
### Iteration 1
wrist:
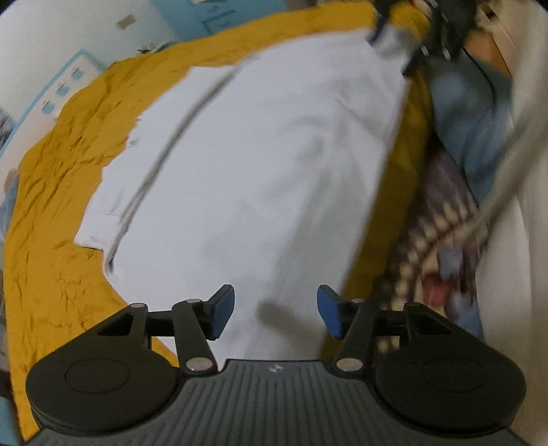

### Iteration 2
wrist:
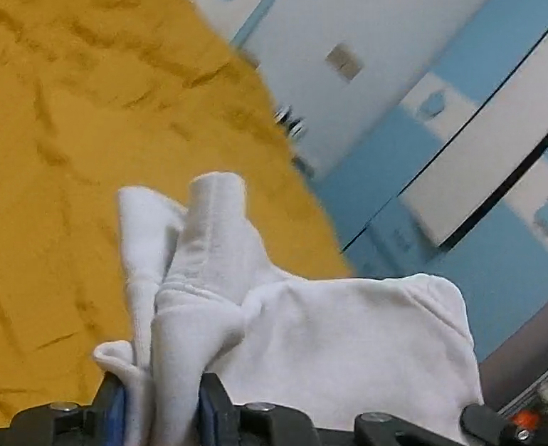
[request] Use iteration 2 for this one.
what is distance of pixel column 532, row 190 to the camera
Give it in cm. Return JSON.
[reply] {"value_cm": 169.4}
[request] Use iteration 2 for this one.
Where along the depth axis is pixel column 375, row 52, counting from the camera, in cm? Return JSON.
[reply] {"value_cm": 220.2}
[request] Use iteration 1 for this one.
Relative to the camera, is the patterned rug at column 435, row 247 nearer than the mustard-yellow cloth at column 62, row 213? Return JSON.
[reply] {"value": true}
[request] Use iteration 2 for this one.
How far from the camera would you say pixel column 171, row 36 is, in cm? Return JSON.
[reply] {"value_cm": 129.0}
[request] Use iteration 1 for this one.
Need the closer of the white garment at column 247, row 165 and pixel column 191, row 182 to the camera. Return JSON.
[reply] {"value": "white garment at column 247, row 165"}
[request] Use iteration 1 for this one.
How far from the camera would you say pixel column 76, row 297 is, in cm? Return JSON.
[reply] {"value_cm": 33.0}
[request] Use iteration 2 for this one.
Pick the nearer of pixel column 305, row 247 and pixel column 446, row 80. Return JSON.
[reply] {"value": "pixel column 305, row 247"}
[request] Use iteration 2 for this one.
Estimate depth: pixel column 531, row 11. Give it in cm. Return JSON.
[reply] {"value_cm": 196.7}
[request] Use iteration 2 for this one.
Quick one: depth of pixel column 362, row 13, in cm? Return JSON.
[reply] {"value_cm": 206.9}
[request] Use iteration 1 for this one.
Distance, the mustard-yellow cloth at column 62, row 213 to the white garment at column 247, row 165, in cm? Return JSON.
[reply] {"value_cm": 70.8}
